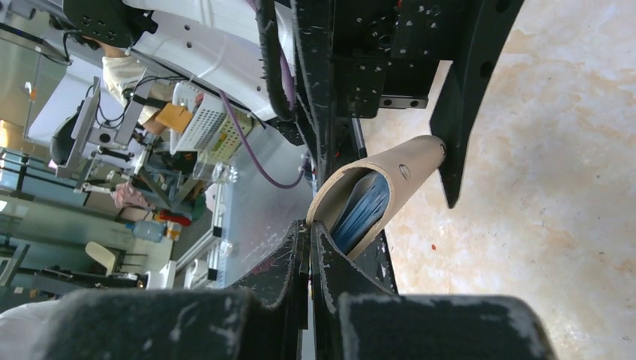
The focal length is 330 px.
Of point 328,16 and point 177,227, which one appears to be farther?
point 177,227

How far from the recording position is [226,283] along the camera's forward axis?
0.750 metres

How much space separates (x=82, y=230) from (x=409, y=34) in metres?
5.267

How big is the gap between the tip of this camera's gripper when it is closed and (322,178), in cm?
4.9

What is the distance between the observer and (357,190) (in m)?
0.145

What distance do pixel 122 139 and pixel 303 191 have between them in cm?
49.1

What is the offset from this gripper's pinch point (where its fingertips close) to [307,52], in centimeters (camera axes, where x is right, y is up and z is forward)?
(-0.2, 9.0, 2.5)

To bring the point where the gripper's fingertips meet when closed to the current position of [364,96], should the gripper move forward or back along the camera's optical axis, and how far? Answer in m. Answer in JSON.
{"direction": "forward", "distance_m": 0.077}

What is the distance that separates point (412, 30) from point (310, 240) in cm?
13.8

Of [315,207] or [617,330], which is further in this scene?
[617,330]

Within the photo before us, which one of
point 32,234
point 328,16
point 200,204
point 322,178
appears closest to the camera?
point 328,16

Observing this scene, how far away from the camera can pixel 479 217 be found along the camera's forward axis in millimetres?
339

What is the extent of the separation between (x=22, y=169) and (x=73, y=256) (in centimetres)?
126.0

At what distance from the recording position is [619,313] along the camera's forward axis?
0.234 meters

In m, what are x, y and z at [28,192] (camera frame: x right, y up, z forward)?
(-3.609, -0.126, 3.996)

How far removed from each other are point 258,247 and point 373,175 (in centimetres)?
58.6

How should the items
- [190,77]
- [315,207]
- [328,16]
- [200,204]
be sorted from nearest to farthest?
[315,207], [328,16], [190,77], [200,204]

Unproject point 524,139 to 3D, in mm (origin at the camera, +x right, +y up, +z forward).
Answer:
(211, 43, 329)

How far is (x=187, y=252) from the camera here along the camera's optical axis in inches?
37.04

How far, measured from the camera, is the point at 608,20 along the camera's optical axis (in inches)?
11.94

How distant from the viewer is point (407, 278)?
38.5cm

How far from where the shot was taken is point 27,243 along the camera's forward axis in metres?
4.103

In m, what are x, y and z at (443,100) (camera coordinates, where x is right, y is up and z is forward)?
(0.080, 0.052, 0.206)

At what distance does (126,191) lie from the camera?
3.369 meters

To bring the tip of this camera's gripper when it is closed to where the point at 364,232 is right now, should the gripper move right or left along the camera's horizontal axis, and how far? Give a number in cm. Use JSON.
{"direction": "right", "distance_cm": 2.3}

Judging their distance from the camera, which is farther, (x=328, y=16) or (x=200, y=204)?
(x=200, y=204)

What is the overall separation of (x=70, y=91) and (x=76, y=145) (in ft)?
12.241
